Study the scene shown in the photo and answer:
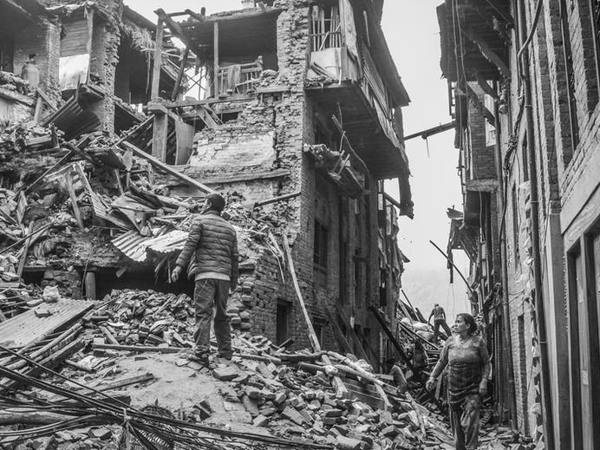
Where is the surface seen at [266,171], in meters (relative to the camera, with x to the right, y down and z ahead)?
(-0.89, -1.39, 16.37)

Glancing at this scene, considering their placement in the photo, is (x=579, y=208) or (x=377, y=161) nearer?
(x=579, y=208)

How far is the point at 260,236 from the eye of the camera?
14.1 meters

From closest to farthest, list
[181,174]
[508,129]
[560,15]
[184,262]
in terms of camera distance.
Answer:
[560,15] < [184,262] < [508,129] < [181,174]

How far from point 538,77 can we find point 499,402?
844 centimetres

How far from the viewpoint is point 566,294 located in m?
6.34

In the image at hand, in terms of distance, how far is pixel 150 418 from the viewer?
449cm

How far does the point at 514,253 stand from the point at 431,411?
12.7ft

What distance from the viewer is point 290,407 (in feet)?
26.4

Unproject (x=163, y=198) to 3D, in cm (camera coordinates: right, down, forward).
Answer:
(-326, -64, 1476)

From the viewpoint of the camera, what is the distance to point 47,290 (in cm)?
1167

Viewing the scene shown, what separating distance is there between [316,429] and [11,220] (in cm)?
947

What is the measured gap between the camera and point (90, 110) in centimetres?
2220

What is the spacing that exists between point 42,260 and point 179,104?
7.19 m

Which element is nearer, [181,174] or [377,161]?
[181,174]

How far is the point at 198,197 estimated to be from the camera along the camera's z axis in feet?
51.8

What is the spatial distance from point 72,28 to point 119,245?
1468 cm

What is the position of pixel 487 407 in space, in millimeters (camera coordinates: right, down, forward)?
(4266, 4200, 15389)

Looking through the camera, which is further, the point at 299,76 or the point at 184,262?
the point at 299,76

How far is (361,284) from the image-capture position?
22.4 m

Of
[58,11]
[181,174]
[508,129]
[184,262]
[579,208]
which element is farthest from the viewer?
[58,11]

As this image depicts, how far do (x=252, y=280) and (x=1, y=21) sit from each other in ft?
55.4

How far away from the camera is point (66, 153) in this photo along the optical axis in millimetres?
15897
